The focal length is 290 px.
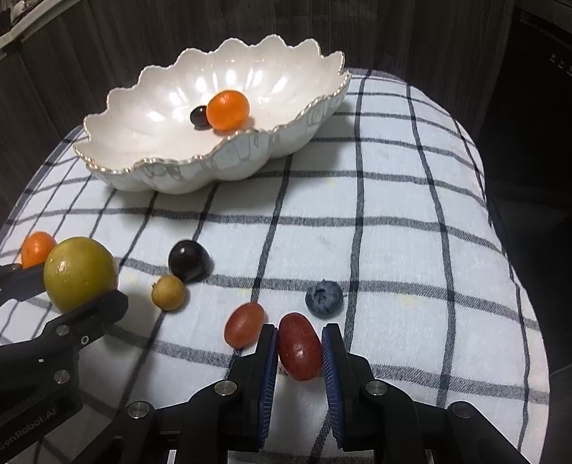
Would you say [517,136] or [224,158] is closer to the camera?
[224,158]

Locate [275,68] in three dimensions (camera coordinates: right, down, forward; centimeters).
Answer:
(-1.6, -20.9, 32.7)

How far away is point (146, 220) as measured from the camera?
231 millimetres

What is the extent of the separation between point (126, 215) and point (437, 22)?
673 millimetres

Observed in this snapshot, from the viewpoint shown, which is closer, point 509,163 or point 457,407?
point 457,407

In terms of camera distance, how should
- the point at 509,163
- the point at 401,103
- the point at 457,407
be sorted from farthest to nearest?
1. the point at 509,163
2. the point at 401,103
3. the point at 457,407

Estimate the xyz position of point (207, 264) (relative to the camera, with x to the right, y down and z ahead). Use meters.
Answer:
(-0.052, 0.021, 0.186)

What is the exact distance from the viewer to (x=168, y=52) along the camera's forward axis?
585 millimetres

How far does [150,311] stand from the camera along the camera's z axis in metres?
0.177

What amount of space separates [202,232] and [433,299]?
16.8 centimetres

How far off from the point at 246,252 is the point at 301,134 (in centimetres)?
9.5

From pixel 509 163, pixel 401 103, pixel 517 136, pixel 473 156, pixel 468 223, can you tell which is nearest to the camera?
pixel 468 223

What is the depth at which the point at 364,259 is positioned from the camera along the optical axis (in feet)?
0.590

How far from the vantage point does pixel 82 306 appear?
113mm

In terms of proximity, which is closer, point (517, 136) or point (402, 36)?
point (517, 136)

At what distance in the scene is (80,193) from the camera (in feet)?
0.892

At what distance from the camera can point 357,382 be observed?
0.078 metres

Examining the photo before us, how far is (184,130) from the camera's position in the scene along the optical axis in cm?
30.6

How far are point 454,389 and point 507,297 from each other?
7.6 centimetres

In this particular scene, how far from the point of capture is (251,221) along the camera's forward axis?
21.6 cm

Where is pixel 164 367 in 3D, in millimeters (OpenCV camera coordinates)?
(-74, 80, 151)

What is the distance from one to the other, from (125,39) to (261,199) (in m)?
0.697

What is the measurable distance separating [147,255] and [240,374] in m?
0.157
